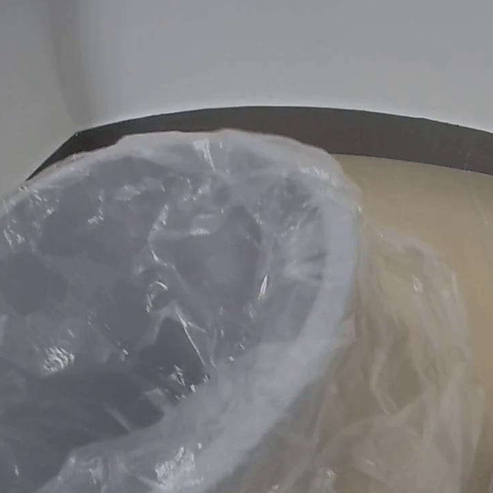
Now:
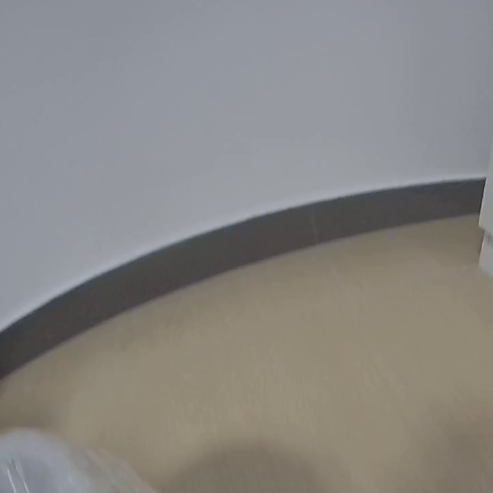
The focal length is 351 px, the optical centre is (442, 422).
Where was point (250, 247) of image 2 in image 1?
[408, 145]
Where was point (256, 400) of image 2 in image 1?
[382, 268]
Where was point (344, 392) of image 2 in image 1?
[464, 294]
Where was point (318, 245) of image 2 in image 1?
[465, 171]
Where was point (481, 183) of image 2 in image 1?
out of view
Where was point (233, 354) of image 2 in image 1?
[368, 224]
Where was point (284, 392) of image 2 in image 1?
[410, 272]
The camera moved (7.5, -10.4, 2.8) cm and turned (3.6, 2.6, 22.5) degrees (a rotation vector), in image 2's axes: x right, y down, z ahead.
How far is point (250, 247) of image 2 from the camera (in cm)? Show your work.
Same point in image 1: (408, 145)
Lens distortion: too large to triangulate
Estimated depth ≈ 57.8 cm
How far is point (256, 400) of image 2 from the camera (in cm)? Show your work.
Same point in image 1: (382, 268)
Lens distortion: too large to triangulate
Estimated depth ≈ 43.5 cm
